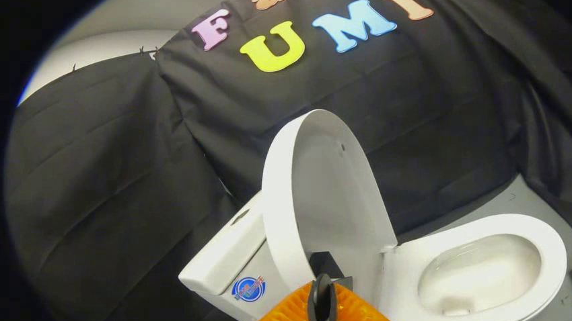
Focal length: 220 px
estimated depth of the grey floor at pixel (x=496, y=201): 0.76 m.
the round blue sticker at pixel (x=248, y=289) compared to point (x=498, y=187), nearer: The round blue sticker at pixel (x=248, y=289).
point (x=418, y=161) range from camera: 0.96 m.
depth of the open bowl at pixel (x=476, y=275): 0.30 m.
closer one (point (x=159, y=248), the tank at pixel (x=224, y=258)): The tank at pixel (x=224, y=258).
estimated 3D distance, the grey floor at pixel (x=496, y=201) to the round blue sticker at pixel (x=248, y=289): 1.28 m.
